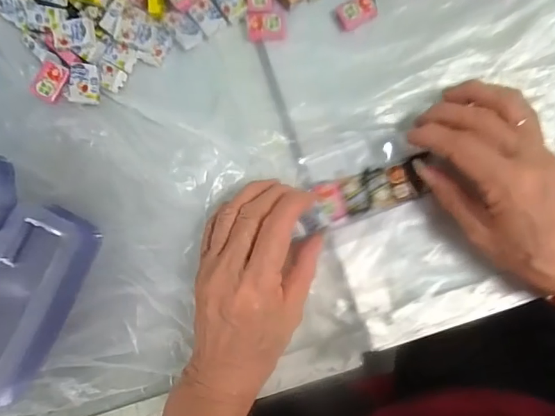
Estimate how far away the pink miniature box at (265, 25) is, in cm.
31.6
